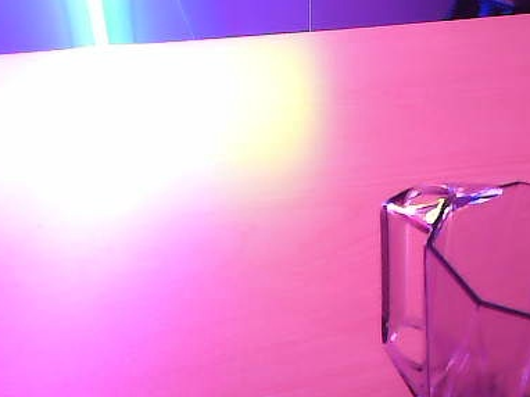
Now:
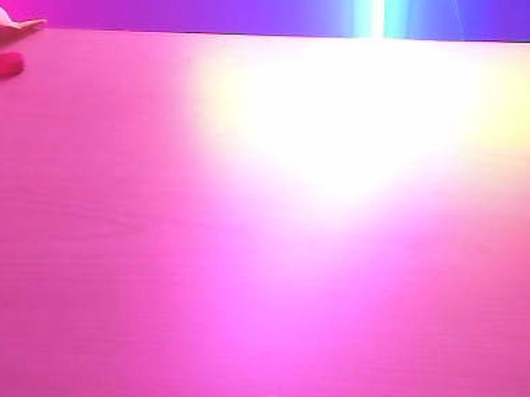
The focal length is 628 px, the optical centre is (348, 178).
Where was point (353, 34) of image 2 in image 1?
[74, 44]
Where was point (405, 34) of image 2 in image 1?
[132, 39]
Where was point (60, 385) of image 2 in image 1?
out of view
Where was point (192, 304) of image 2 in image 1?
out of view
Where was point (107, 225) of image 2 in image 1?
out of view
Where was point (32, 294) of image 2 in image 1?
out of view
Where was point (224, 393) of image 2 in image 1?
out of view
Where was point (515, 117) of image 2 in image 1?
[201, 112]
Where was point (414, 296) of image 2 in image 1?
[78, 314]
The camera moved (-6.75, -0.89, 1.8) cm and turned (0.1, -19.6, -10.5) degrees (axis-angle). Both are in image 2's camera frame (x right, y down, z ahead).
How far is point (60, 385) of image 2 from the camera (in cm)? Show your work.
Match in image 1: out of view, so can't triangulate
Estimated depth ≈ 28.5 cm
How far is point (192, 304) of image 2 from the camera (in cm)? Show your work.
Match in image 1: out of view, so can't triangulate
Estimated depth ≈ 33.0 cm
